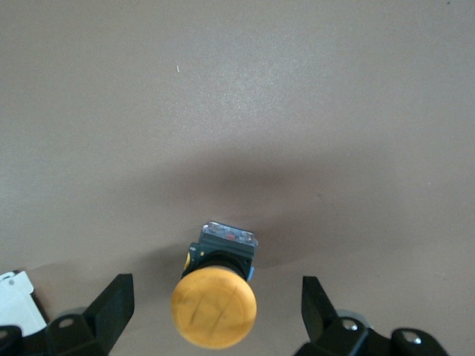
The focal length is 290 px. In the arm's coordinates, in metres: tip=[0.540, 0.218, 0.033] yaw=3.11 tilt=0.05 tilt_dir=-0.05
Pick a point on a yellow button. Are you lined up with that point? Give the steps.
Yellow button: pixel (213, 302)
Spot straight below the gripper: (220, 283)
Error right in the picture ≈ 0.001 m
Error up in the picture ≈ 0.009 m, after correcting for the viewing angle (in raw pixels, the point is below the landing spot)
Picture right, in the arm's axes = (cos(yaw), sin(yaw)) = (cos(3.11), sin(3.11)) = (-1.000, 0.032)
Picture up, in the arm's axes = (-sin(yaw), cos(yaw)) = (-0.032, -1.000)
Move = error right * picture right + error up * picture up = 0.001 * (-1.000, 0.032) + 0.009 * (-0.032, -1.000) = (-0.001, -0.009) m
Target = tip + move = (0.540, 0.218) + (-0.001, -0.009) = (0.539, 0.209) m
Distance to move = sqrt((-0.001)^2 + (-0.009)^2) = 0.009 m
Lined up (within 0.02 m)? 0.009 < 0.02, so yes
